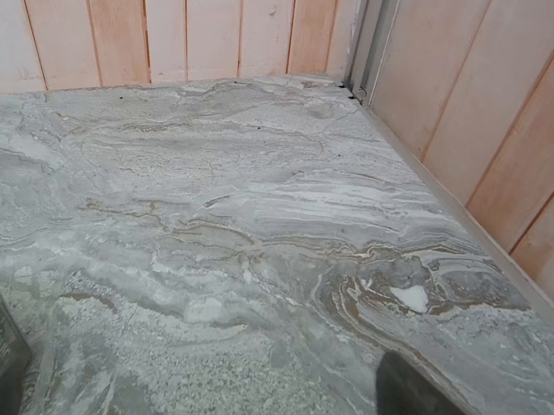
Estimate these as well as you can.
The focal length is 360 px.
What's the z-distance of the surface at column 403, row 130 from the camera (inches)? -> The camera sees the surface at column 403, row 130 at a depth of 18.4 inches.
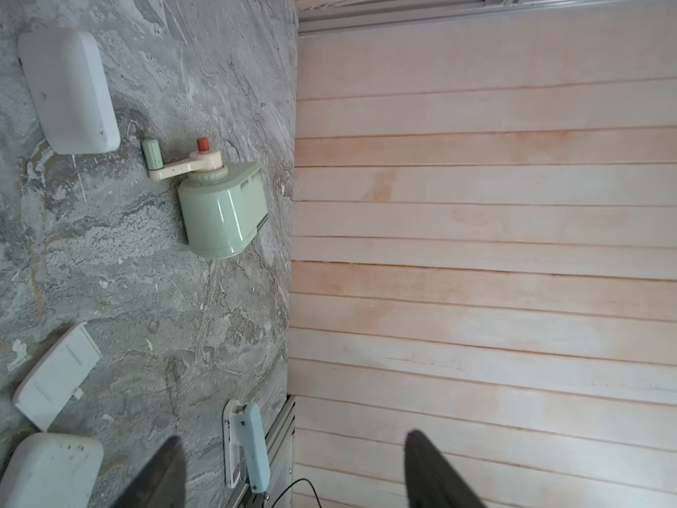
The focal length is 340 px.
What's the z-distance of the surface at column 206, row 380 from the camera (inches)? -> The camera sees the surface at column 206, row 380 at a depth of 13.7 inches.
